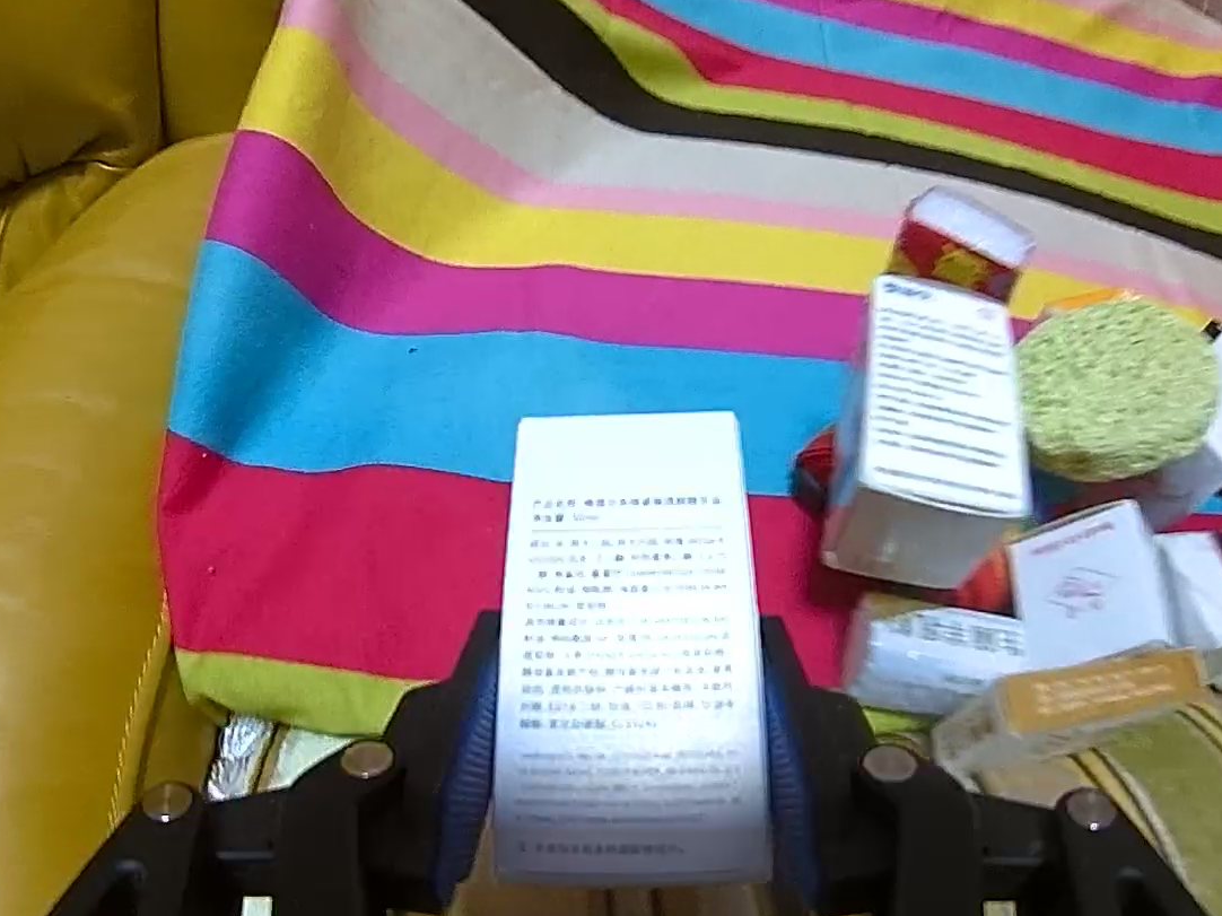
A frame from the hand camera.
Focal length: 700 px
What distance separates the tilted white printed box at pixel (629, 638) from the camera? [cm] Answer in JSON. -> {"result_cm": 10.7}
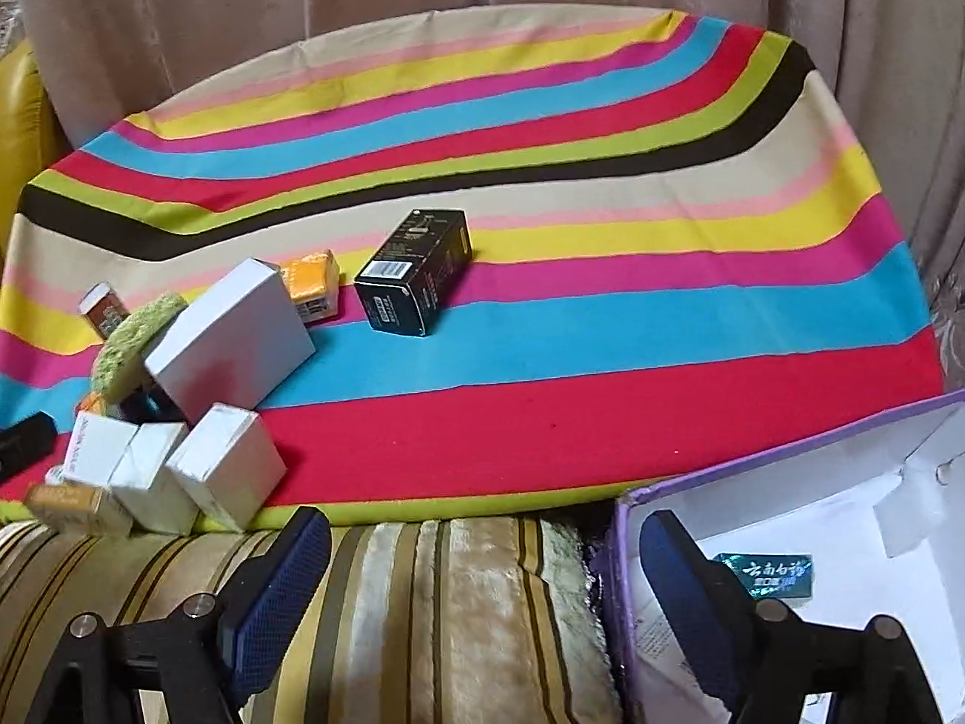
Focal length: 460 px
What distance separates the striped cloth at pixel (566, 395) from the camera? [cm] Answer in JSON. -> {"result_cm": 22.6}
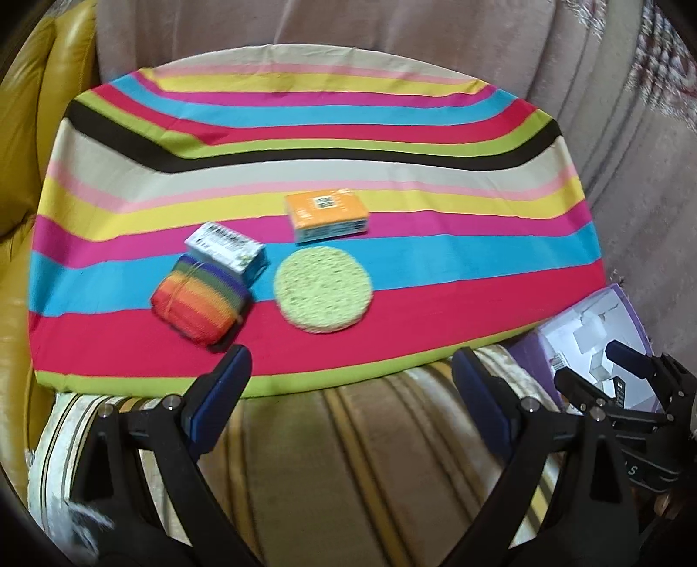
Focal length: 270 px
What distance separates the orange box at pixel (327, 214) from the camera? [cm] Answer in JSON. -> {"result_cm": 24.3}
